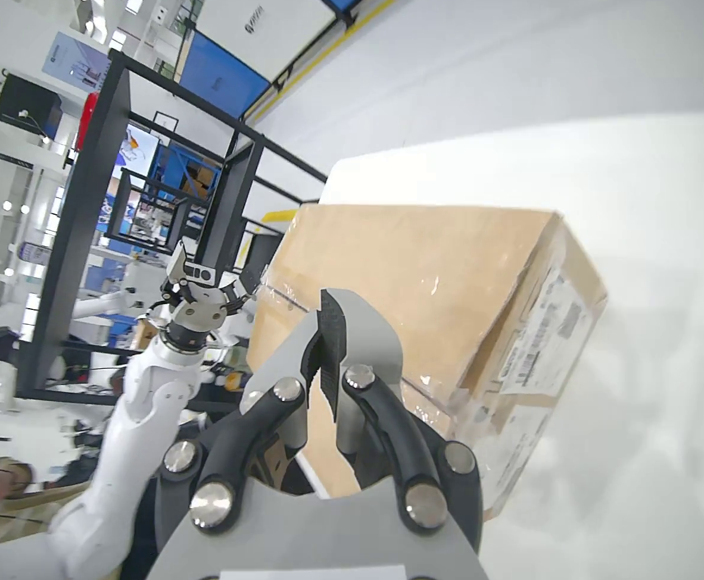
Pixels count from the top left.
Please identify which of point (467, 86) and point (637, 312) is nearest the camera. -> point (637, 312)
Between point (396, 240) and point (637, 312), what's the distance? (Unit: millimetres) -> 213
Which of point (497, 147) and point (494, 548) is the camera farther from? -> point (497, 147)
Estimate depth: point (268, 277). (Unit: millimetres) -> 399
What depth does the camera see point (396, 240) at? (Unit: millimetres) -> 240
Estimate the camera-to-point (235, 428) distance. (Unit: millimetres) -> 68
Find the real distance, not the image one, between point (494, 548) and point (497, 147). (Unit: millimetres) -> 450
